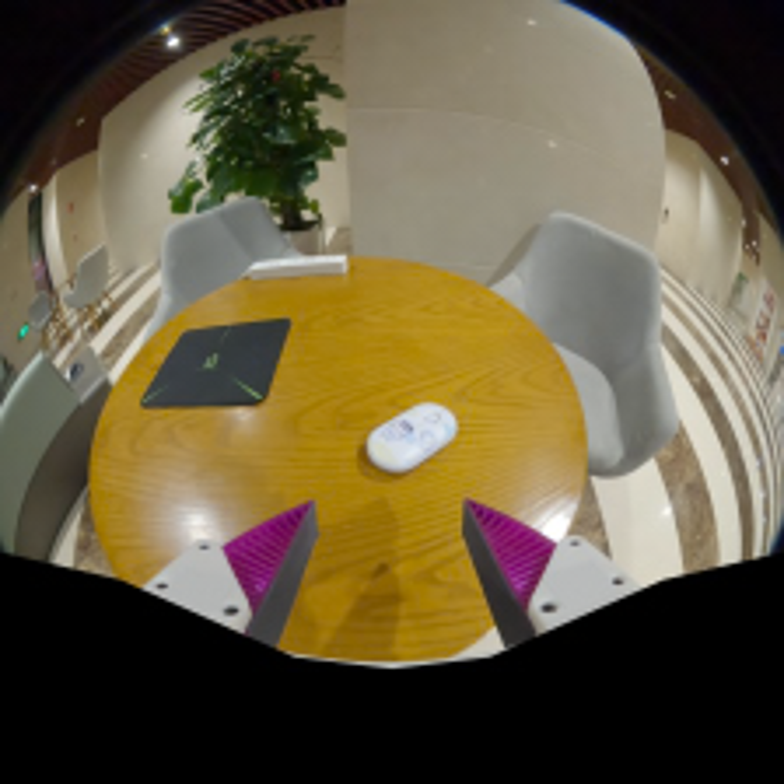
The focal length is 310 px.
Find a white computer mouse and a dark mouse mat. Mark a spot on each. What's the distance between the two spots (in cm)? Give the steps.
White computer mouse: pixel (414, 435), depth ~ 31.3 cm
Dark mouse mat: pixel (215, 362), depth ~ 43.3 cm
Gap in the image plane ~ 32.1 cm
Depth gap = 43.3 - 31.3 = 12.0 cm
Distance = sqrt(gap in the image plane**2 + depth gap**2) = sqrt(32.1**2 + 12.0**2) = 34.3 cm
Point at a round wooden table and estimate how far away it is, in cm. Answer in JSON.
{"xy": [316, 491], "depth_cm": 29.4}
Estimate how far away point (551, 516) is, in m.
0.27
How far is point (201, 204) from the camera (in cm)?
106.7
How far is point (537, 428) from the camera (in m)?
0.34
